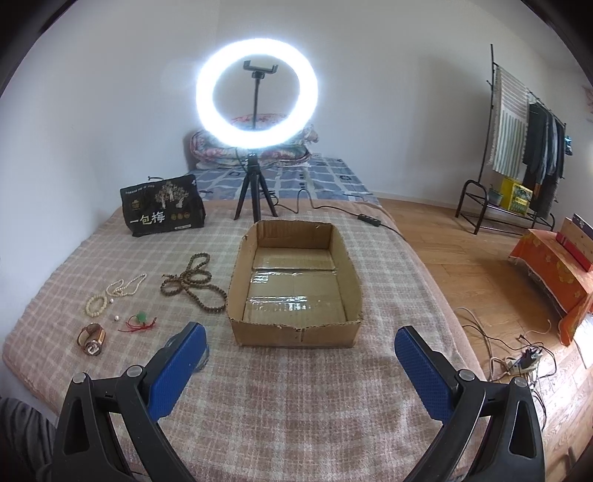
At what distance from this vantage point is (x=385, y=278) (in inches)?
16.59

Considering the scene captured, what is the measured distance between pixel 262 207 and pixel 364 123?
4.554ft

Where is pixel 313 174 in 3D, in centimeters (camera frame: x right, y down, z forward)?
(8.1, -43.8, 114.4)

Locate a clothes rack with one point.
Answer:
(519, 148)

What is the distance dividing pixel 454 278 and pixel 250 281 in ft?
3.417

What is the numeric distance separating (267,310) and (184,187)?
39.8cm

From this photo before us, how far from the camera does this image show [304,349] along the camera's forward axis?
0.291 metres

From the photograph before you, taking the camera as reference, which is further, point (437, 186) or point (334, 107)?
point (437, 186)

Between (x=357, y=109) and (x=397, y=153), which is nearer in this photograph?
(x=357, y=109)

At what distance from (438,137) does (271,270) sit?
1.993 metres

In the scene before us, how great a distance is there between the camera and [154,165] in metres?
0.875

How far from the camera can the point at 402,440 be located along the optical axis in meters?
0.178

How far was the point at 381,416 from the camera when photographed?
8.18 inches

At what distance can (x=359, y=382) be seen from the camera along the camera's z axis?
0.813 ft

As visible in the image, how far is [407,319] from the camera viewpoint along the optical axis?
1.097 feet

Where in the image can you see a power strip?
[519, 362]

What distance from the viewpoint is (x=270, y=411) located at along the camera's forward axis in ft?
0.712

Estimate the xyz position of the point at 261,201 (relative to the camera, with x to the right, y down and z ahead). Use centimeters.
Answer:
(-12.5, -19.0, 74.2)

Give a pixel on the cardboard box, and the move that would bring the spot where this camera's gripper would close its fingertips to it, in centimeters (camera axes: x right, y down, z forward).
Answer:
(297, 334), offset (-0.3, 5.3, 12.7)

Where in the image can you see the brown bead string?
[193, 284]

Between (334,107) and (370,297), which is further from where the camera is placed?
(334,107)
